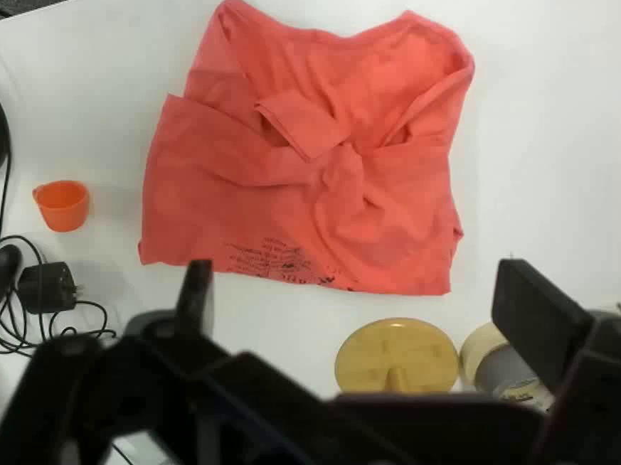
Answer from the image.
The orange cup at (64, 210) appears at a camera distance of 595 mm.
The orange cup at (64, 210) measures 57 mm across.
